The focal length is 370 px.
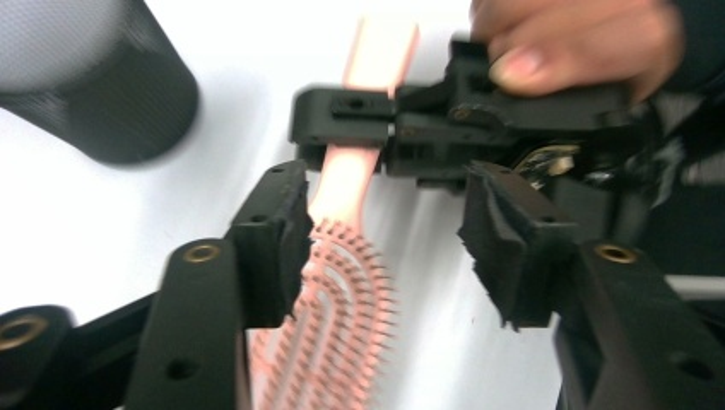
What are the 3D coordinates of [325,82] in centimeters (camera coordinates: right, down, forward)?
(-2.4, -8.5, 25.8)

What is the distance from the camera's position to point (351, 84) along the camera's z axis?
0.535 feet

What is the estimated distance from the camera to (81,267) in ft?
0.72

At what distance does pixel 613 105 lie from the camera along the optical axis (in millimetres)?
129

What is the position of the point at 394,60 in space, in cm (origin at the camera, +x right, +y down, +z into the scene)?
(1.5, -6.3, 16.3)

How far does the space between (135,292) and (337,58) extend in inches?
7.92

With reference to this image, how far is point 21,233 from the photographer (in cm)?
22.1

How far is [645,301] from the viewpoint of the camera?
60 millimetres

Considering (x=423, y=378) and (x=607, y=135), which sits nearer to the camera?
(x=607, y=135)

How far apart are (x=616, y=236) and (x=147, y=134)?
23.5 cm

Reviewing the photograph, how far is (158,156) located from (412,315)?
19.2 cm

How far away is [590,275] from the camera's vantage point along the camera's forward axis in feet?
0.22

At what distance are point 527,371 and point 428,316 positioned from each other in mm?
73

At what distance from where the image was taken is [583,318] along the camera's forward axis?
70 mm

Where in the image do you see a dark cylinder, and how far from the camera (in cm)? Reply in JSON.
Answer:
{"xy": [93, 87], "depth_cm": 15.7}

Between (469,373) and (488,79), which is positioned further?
(469,373)

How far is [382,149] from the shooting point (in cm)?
15.9

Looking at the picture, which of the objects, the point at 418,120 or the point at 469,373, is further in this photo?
the point at 469,373
